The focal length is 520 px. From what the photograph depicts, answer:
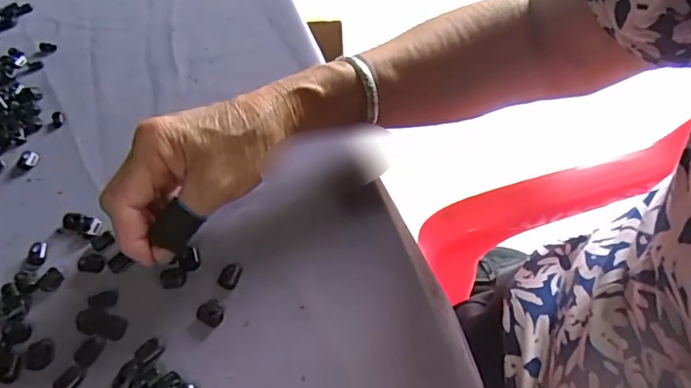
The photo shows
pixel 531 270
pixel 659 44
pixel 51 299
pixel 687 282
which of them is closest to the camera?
pixel 687 282

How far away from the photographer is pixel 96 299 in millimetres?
329

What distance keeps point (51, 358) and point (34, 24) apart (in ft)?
1.36

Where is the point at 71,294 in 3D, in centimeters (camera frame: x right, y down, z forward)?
(-17.7, 6.5, 33.5)

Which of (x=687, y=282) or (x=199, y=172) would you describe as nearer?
(x=687, y=282)

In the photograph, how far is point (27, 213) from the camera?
0.39 meters

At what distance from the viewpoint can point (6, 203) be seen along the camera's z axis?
0.39 metres

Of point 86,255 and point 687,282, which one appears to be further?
point 86,255

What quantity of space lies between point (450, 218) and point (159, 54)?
32.5 cm

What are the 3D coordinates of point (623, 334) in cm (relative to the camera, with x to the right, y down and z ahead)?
(15.1, 7.6, 28.3)

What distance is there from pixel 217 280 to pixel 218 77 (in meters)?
0.23

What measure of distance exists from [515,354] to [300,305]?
154 mm

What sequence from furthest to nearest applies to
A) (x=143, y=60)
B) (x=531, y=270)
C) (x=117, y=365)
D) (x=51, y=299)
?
1. (x=143, y=60)
2. (x=531, y=270)
3. (x=51, y=299)
4. (x=117, y=365)

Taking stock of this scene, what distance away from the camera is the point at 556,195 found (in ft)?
1.28

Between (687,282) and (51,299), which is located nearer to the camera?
(687,282)

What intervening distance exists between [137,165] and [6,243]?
0.15 meters

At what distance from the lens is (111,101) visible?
0.48 metres

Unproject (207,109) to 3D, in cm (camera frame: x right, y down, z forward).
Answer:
(-8.2, -5.0, 30.8)

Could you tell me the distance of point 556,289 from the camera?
0.38 meters

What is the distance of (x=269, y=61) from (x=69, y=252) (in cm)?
25.3

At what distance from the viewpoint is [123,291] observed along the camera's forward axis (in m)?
0.34

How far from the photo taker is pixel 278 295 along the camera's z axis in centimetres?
32.7

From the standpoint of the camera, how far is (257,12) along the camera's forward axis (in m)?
0.56
